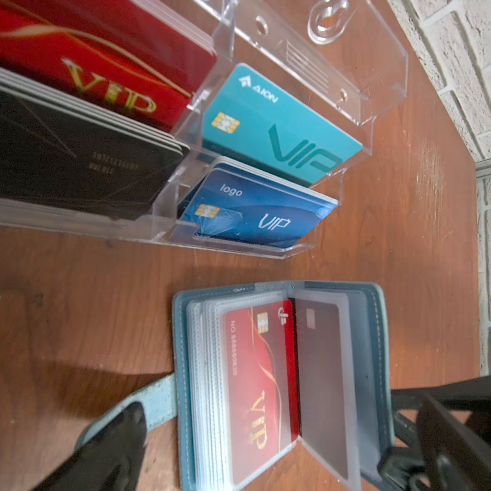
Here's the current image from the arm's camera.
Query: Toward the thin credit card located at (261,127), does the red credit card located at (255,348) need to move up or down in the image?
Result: Up
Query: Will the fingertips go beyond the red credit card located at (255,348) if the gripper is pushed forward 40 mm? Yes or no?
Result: No
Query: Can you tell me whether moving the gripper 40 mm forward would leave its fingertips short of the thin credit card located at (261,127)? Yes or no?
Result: Yes
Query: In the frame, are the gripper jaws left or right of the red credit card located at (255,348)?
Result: Right
